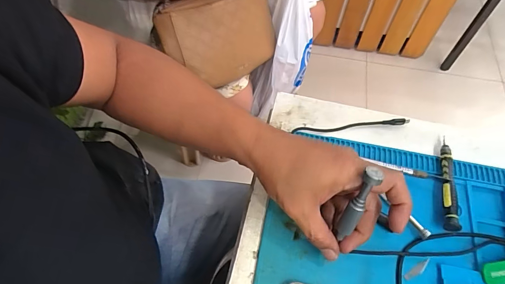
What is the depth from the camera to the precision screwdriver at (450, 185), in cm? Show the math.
Edges: (443, 139), (452, 232)
True span across the view ≈ 11.0 cm
Span in the image = sqrt((452 - 443)^2 + (232 - 139)^2) = 93 px
Focal length ≈ 330 px
Distance from the camera = focal length * true span / span in the image = 330 * 11.0 / 93 = 39.0 cm
